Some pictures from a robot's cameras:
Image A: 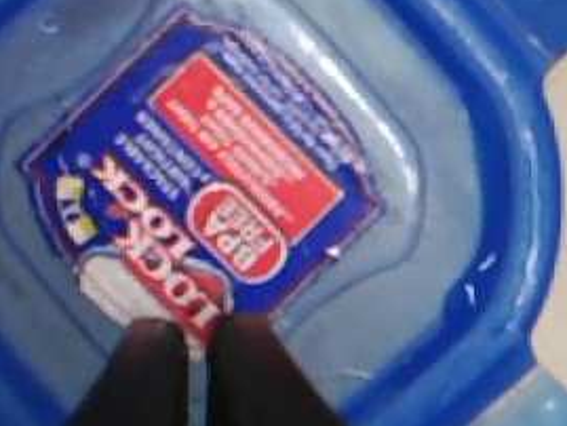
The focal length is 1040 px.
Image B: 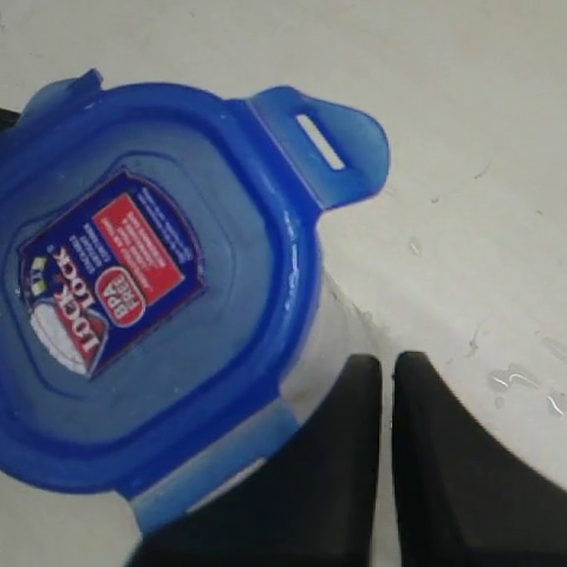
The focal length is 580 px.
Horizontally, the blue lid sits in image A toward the left.
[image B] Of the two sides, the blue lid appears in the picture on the left.
